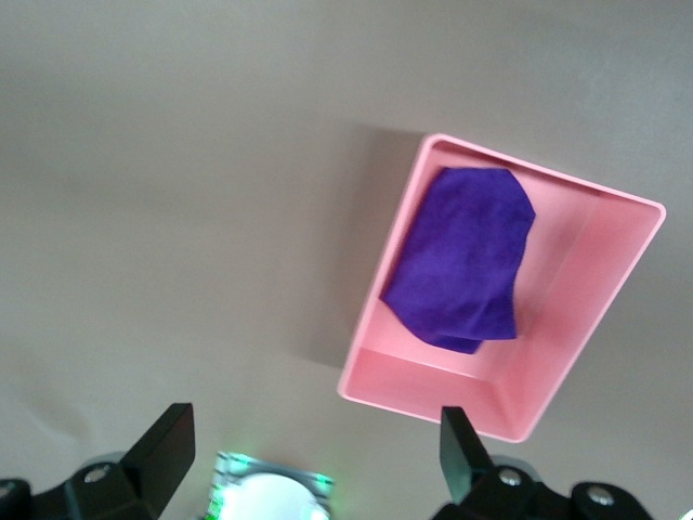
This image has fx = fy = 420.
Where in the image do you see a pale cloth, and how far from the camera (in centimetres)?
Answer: Not visible.
Order the cloth and the point at [266, 449] by distance to the camera: which is closest?
Answer: The cloth.
Find the pink bin. Give the pixel, then the depth in centimetres.
Answer: [390, 385], 54.4 centimeters
